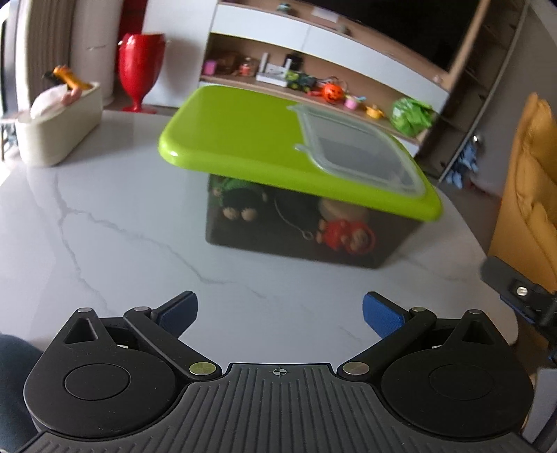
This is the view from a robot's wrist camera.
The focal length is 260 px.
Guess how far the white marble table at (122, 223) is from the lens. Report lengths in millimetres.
315 millimetres

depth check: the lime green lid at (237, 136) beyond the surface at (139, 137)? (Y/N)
N

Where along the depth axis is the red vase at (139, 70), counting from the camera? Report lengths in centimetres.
100.4 centimetres

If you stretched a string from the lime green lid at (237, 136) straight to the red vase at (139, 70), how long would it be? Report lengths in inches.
48.0 inches

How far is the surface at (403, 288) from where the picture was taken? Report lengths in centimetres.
38.4 centimetres

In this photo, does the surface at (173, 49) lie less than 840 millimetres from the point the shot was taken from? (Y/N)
N

